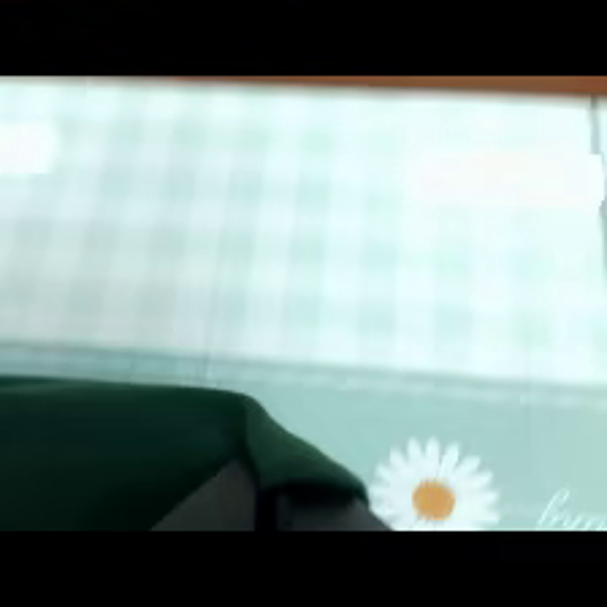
how far apart the surface at 437,283 and the surface at 524,410
I need it in millimeters. Roughly is fine.
159 mm
How do the surface at 350,226 and the surface at 524,410 compare, which is closer to the camera?
The surface at 524,410
How far away does the surface at 353,443 sit from the point where this was shot in millimeters? Roughly is fine.
609 mm
The surface at 516,144 from the surface at 573,283, distance in millimeters? Roughly is fine.
187 mm
quick q: the surface at 573,283 under 1200 mm from the cam?
Yes
